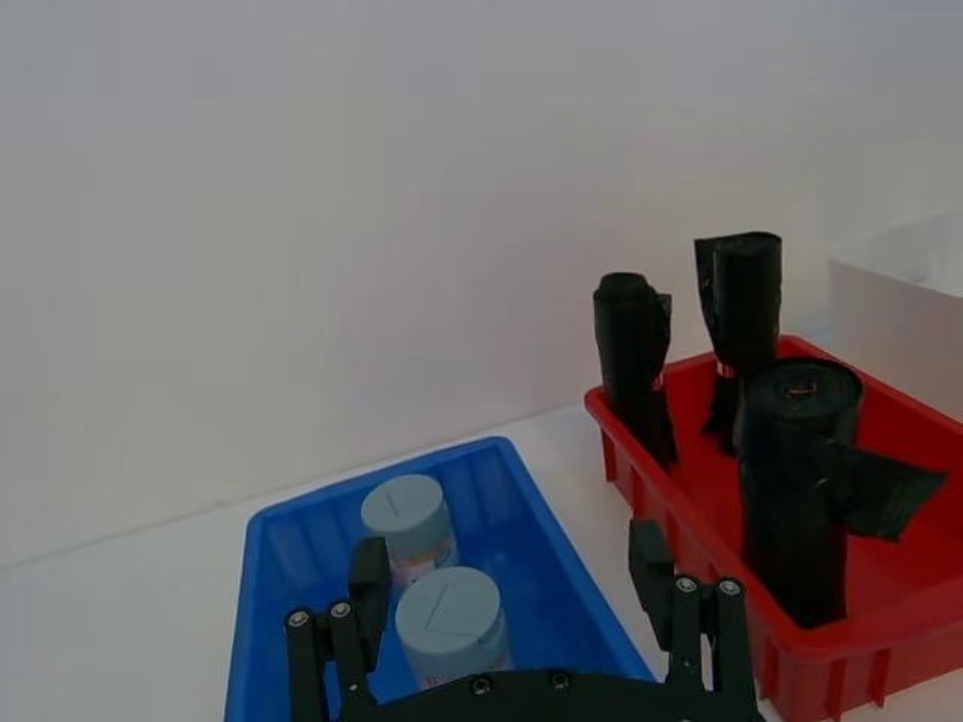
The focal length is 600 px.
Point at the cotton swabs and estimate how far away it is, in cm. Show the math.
Position in the image: (449, 620)
Opposite edges: (400, 637), (503, 609)
Apparent span = √((503 - 400)² + (637 - 609)²) = 107 px
Physical span ≈ 4.7 cm
Distance = focal length · physical span / apparent span = 600 · 4.7 / 107 = 26.4 cm
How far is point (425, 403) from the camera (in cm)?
51.8
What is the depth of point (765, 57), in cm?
47.8
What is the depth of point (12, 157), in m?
0.376
